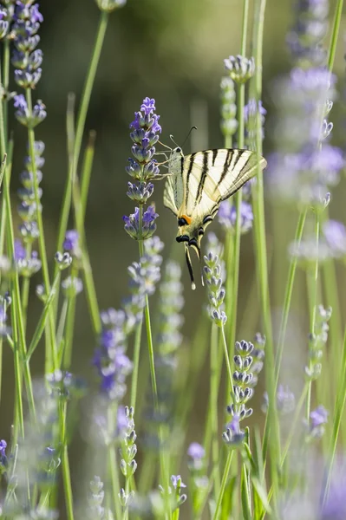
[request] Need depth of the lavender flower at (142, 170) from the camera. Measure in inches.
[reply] I'd say 13.1 in.
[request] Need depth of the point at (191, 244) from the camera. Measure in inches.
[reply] I'd say 16.2 in.
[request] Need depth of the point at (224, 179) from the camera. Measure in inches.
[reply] I'd say 15.4 in.
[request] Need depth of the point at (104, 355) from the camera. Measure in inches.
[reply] I'd say 11.3 in.
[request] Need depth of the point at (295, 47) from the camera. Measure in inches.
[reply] I'd say 11.6 in.
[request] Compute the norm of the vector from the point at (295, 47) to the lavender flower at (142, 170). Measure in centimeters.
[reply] Around 6.7 cm, point to point.
